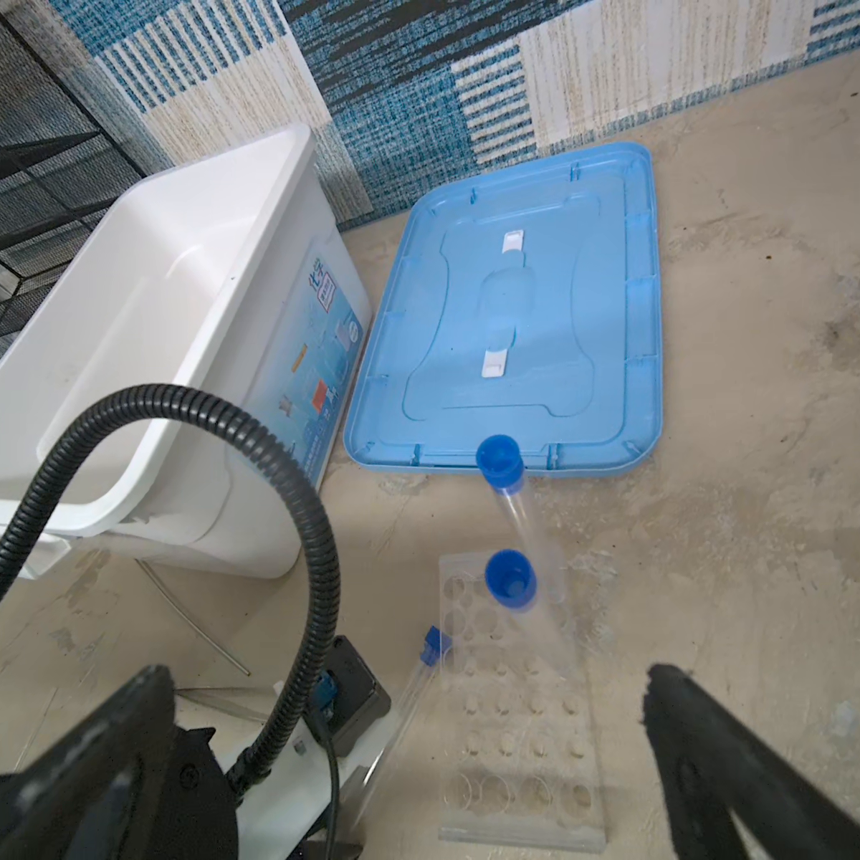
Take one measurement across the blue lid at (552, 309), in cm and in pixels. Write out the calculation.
Real span ≈ 25.1 cm
Edges: (378, 309), (659, 309)
Span in the image = 659 - 378 = 281 px
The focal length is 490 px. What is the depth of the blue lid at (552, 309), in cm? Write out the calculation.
Depth = focal length × real span / span in the image = 490 × 25.1 / 281 = 43.8 cm
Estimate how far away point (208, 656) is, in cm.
37.6
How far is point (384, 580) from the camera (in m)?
0.351
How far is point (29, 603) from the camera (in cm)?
49.0
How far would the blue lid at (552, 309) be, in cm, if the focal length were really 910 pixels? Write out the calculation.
Depth = focal length × real span / span in the image = 910 × 25.1 / 281 = 81.3 cm
